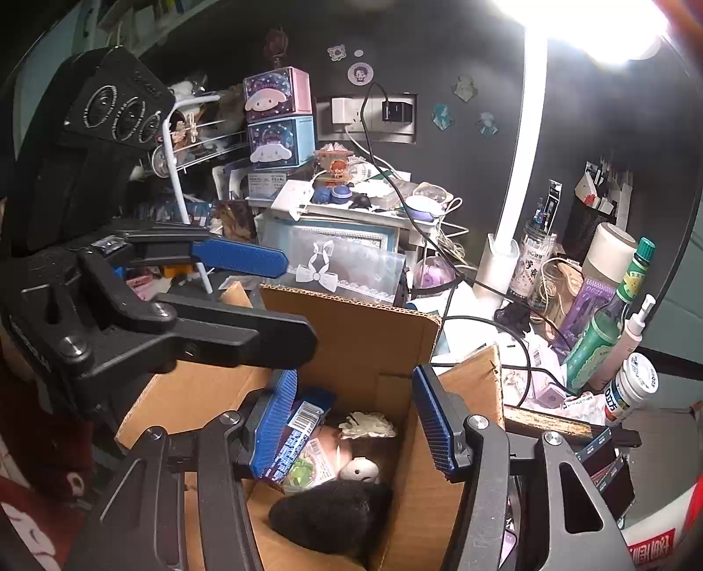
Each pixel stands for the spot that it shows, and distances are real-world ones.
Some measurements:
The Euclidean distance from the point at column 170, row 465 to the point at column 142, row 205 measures 70.2 cm.
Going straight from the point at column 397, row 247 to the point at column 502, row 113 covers 32.0 cm.
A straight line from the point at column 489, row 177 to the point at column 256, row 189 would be 42.5 cm long.
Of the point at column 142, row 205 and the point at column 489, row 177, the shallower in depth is the point at column 489, row 177.
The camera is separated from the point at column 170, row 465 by 5.6 cm.
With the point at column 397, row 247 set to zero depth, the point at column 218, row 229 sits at 10.2 cm.
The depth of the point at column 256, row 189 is 44.3 cm.
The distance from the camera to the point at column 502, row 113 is 33.3 cm.
